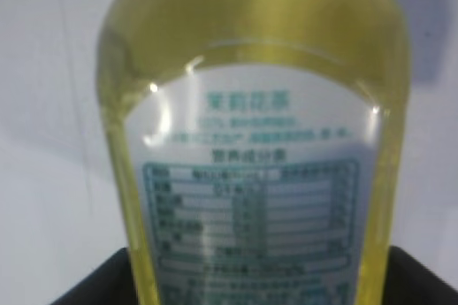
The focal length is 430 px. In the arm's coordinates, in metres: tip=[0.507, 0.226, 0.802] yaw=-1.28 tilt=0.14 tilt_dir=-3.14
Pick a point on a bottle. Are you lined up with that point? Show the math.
Bottle: at (254, 80)
Where the gripper would land: (259, 277)
Offset right in the picture ~ -0.002 m
Offset up in the picture ~ 0.064 m
Picture right, in the arm's axes = (cos(yaw), sin(yaw)) = (cos(-1.28), sin(-1.28)) = (0.287, -0.958)
Picture up, in the arm's axes = (-sin(yaw), cos(yaw)) = (0.958, 0.287)
Move = offset right * picture right + offset up * picture up = -0.002 * (0.287, -0.958) + 0.064 * (0.958, 0.287) = (0.061, 0.020) m
New position = tip + move = (0.507, 0.226) + (0.061, 0.020) = (0.568, 0.246) m
Length of the move = sqrt(0.061**2 + 0.020**2) = 0.064 m
Lined up (within 0.02 m)? 0.064 >= 0.02, so no
